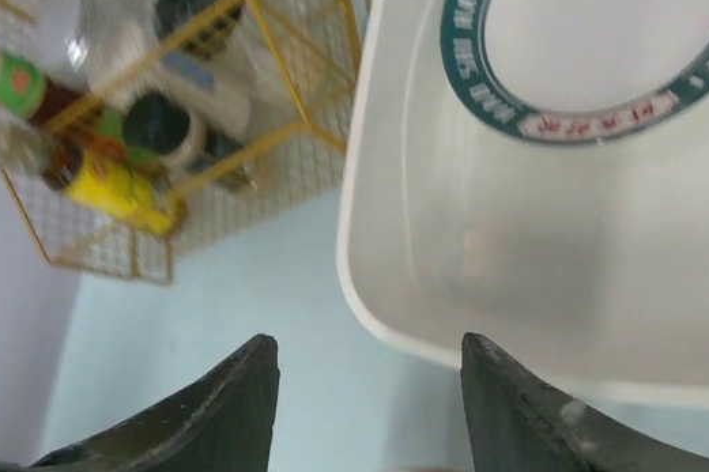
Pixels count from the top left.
Input: If arms enter from the left and right edges of the photo and the nearer arm always does the grasp, should the left arm take the white basin at (696, 265)?
Output: no
Input: Hit the plate at (596, 37) sideways toward the farthest side edge of the frame. Which way is that, right or left?
Output: left
Input: If the image were rotated 180 degrees, which side would the white basin at (696, 265) be on, left or right?
Output: left
